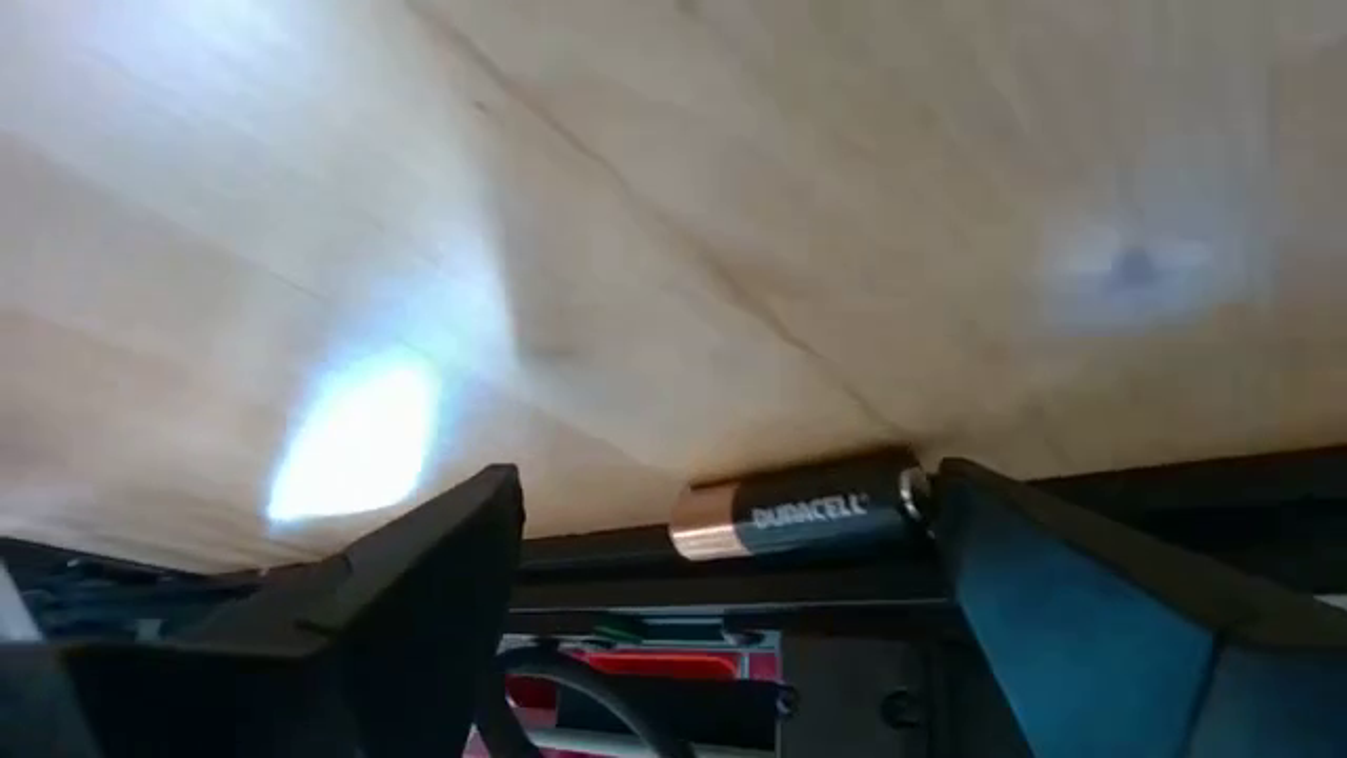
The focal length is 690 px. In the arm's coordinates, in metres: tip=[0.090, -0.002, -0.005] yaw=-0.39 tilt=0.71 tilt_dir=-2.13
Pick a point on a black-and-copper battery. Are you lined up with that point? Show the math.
Black-and-copper battery: at (830, 504)
Going straight down, the gripper lands at: (742, 438)
Offset right in the picture ~ 0.016 m
Offset up in the picture ~ -0.008 m
Picture right, in the arm's axes = (cos(yaw), sin(yaw)) = (cos(-0.39), sin(-0.39)) = (0.925, -0.380)
Picture up, in the arm's axes = (-sin(yaw), cos(yaw)) = (0.380, 0.925)
Move = offset right * picture right + offset up * picture up = 0.016 * (0.925, -0.380) + (-0.008) * (0.380, 0.925) = (0.012, -0.013) m
Target = tip + move = (0.090, -0.002) + (0.012, -0.013) = (0.102, -0.015) m
Distance to move = sqrt(0.012**2 + (-0.013)**2) = 0.018 m
Lined up (within 0.02 m)? 0.018 < 0.02, so yes
